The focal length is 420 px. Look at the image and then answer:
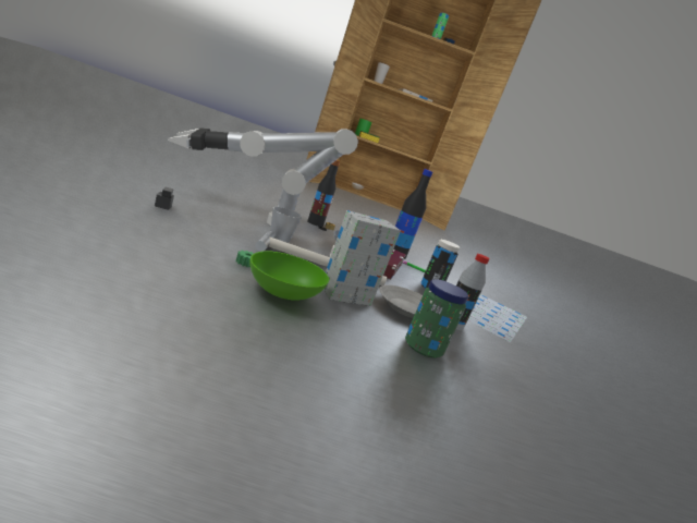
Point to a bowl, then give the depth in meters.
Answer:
(288, 272), 0.904 meters

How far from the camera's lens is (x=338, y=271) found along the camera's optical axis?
87.5cm

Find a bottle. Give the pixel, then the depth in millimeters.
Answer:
(412,215), 1370 millimeters

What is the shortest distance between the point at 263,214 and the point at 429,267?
56.3 cm

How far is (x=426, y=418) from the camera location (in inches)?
23.76

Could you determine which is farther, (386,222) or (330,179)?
(330,179)

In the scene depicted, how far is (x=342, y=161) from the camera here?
2.696 meters

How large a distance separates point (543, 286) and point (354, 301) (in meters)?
1.220

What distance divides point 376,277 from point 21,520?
0.686 m

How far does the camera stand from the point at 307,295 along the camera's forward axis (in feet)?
2.608

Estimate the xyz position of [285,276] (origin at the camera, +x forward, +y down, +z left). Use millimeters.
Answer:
(899, 32, 134)

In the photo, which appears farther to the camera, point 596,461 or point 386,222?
point 386,222

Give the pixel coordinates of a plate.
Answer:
(401, 299)

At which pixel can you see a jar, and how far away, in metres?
(436, 318), 0.764 metres

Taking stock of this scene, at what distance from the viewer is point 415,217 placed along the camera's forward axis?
1.372 metres

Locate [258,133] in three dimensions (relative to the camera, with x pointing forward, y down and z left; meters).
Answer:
(1.161, -0.354, 0.249)

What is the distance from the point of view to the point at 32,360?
0.459 meters

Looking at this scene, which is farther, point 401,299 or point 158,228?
point 401,299

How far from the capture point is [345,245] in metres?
0.865

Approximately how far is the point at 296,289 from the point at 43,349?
389 mm

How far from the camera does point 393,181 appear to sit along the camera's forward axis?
8.895 ft
